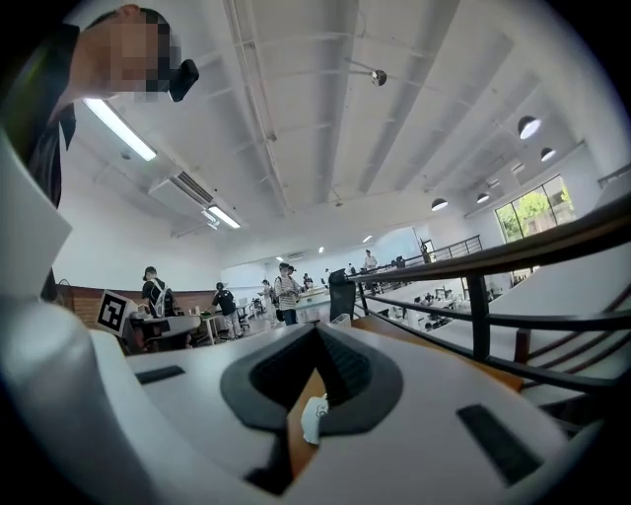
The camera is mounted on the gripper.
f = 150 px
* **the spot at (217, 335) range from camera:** 10 feet
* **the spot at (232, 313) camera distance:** 12 feet
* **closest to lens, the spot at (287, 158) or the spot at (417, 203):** the spot at (287, 158)
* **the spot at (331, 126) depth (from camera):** 7 feet
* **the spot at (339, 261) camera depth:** 17 feet
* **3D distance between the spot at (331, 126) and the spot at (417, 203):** 13 feet
